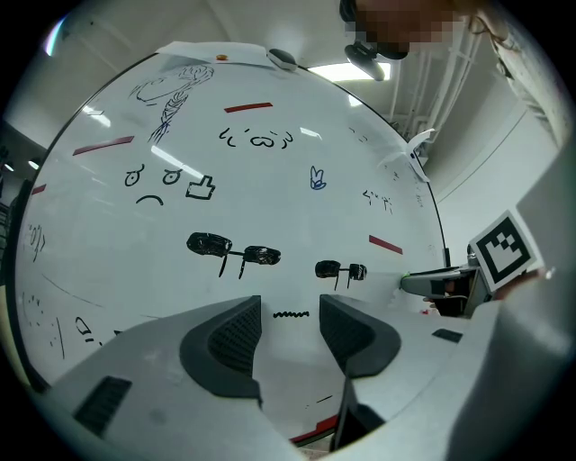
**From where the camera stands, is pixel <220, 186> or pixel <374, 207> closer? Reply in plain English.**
Pixel <220, 186> is in front.

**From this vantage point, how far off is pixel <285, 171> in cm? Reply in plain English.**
That's 14.9 cm.

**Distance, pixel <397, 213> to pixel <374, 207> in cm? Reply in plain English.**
~8.3 cm

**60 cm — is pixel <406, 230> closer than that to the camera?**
Yep.

